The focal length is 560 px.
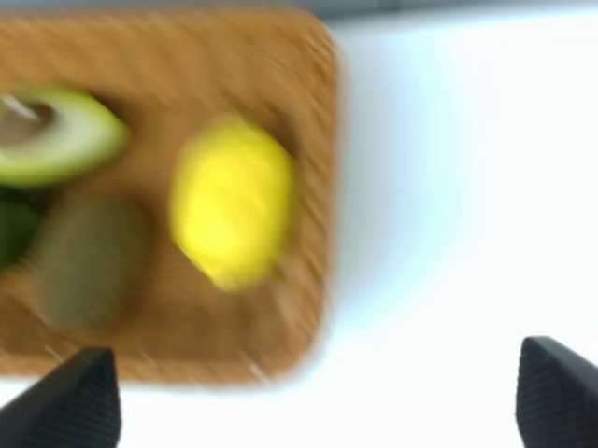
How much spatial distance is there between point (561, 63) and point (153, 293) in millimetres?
275

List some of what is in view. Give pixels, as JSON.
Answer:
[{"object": "lemon", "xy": [234, 200]}]

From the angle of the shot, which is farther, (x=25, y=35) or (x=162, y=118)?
(x=162, y=118)

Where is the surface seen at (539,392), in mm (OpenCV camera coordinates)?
(46, 31, 108)

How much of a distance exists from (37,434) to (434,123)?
0.29 metres

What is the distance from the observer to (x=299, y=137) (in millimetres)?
336

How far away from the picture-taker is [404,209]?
335mm

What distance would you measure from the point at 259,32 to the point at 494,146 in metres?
0.15

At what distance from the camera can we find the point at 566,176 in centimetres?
32.7

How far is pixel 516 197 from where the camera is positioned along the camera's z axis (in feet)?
1.08

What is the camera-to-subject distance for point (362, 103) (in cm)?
33.5

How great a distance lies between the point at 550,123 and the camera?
326 millimetres

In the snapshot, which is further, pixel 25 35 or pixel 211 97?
pixel 211 97

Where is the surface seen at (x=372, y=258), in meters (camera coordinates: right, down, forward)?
(0.045, 0.018, 0.338)

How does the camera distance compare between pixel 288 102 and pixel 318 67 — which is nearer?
pixel 318 67

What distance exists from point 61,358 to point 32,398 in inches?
8.45

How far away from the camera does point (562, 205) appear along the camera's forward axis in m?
0.33

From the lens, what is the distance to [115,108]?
35.0 centimetres
